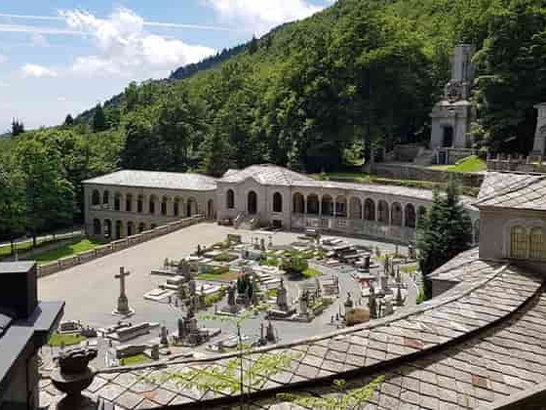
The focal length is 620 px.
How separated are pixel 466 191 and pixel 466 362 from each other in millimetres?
31547

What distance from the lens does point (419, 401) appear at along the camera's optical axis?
12.3 m

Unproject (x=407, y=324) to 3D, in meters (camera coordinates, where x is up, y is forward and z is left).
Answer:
(-2.92, 15.13, -3.28)

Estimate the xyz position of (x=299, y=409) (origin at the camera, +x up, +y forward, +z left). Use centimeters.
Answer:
(-382, 1165, -50)

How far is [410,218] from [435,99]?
19551mm

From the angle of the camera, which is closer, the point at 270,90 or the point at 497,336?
the point at 497,336

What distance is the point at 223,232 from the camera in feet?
165

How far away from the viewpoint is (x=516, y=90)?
52.5 metres

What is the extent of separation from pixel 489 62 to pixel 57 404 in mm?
54200

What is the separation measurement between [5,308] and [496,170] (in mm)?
45059

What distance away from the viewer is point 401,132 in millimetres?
66580

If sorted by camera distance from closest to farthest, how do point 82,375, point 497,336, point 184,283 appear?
point 82,375
point 497,336
point 184,283

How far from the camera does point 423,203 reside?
44633mm

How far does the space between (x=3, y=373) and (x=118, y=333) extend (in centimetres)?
2208

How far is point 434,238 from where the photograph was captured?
30.4m

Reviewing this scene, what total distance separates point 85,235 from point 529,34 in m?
47.7

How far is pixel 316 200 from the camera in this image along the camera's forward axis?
55.0 m

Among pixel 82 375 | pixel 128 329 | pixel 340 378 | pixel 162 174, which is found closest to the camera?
pixel 82 375

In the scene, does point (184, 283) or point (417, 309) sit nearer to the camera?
point (417, 309)

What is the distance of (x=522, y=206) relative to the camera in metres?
21.0

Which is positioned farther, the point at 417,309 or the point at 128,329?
the point at 128,329

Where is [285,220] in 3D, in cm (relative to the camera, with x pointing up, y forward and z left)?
(-126, 5203, -103)

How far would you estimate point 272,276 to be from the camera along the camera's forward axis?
35.9m
